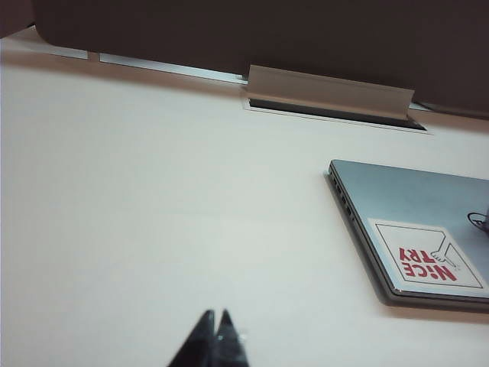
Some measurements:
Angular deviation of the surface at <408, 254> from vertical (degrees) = 90
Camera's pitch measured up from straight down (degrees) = 58
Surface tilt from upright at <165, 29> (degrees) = 4
